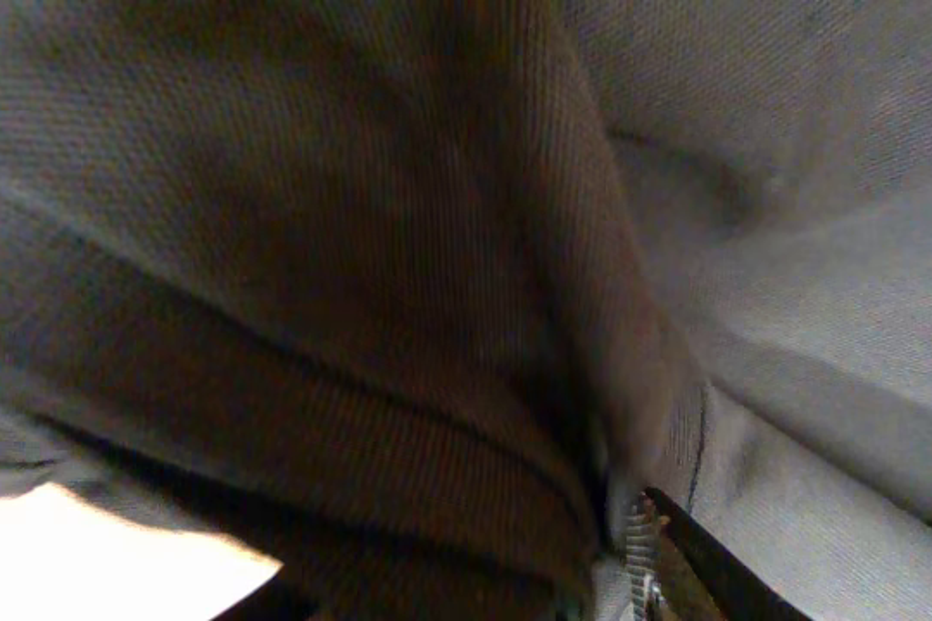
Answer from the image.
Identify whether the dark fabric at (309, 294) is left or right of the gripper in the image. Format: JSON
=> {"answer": "left"}
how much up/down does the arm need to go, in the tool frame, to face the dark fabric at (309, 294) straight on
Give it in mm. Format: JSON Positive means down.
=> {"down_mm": -39}
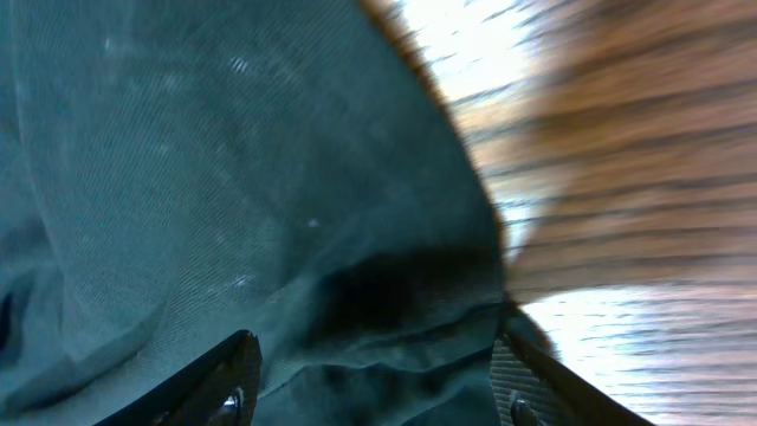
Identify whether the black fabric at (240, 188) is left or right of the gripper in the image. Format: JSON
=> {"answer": "left"}
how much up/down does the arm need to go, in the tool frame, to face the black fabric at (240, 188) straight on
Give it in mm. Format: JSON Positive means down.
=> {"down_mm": -33}
